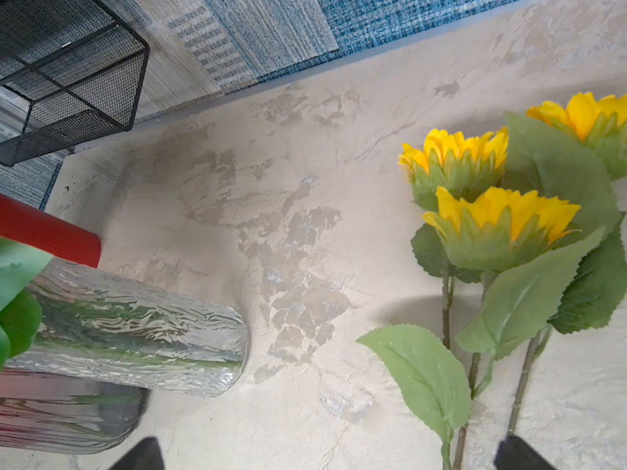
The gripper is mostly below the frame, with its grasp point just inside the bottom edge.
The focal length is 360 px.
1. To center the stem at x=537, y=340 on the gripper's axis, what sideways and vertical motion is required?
right by 5.4 inches, then down by 2.5 inches
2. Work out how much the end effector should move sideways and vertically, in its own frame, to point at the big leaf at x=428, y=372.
right by 2.6 inches, then down by 3.2 inches
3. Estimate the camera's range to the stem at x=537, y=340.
9.3 inches
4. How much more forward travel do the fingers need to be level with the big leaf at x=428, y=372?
4.8 inches
